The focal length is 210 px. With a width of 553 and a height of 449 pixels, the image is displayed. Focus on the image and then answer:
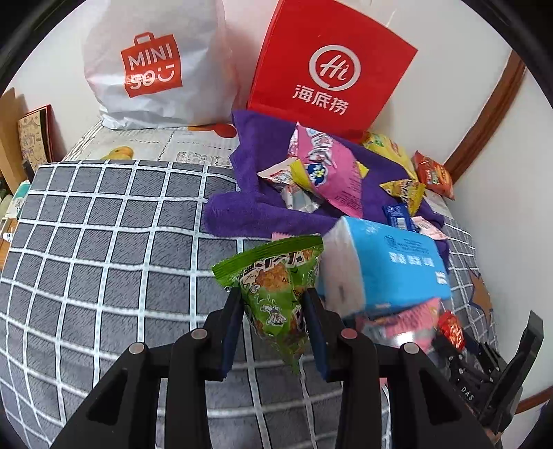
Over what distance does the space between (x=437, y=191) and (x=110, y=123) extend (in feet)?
2.634

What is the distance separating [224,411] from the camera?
112 millimetres

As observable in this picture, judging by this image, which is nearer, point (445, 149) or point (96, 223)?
point (96, 223)

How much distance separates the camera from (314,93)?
28.2 centimetres

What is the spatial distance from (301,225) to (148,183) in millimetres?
170

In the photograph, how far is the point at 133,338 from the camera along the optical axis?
0.123 m

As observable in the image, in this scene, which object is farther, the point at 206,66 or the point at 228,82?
the point at 228,82

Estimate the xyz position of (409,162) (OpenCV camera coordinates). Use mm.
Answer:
(342, -194, 428)

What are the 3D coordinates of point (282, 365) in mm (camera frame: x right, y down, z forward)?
(7, 100, 148)

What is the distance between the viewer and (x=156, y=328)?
13.5 cm

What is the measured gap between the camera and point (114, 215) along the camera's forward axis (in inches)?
6.69

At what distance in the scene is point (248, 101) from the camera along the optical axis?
0.298 m

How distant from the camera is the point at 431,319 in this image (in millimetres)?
148

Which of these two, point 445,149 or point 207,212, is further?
point 445,149

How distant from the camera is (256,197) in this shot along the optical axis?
18.2cm

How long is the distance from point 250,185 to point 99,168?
18.7 centimetres

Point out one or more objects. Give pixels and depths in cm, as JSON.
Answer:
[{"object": "crinkly green snack packet", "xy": [277, 294], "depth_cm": 10.1}]

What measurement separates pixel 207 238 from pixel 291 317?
0.413 feet
